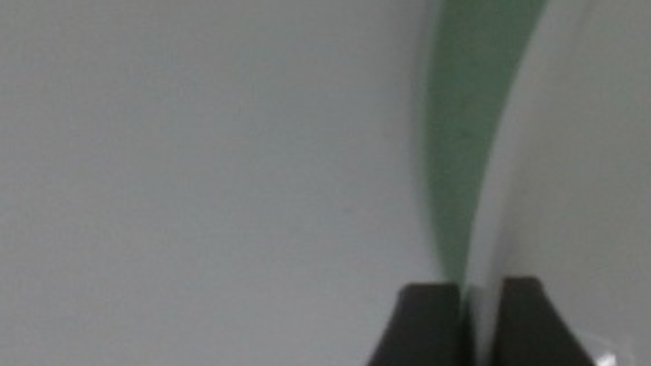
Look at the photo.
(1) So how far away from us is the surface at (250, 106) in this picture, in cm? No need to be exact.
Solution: Its depth is about 19 cm.
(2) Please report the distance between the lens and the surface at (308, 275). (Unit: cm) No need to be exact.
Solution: Roughly 20 cm from the viewpoint.
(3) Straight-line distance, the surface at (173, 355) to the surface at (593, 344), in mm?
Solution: My estimate is 93 mm.
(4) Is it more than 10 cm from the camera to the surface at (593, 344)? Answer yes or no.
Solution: yes
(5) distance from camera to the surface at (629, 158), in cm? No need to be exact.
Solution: Roughly 13 cm.
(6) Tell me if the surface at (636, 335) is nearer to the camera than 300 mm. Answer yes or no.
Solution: yes
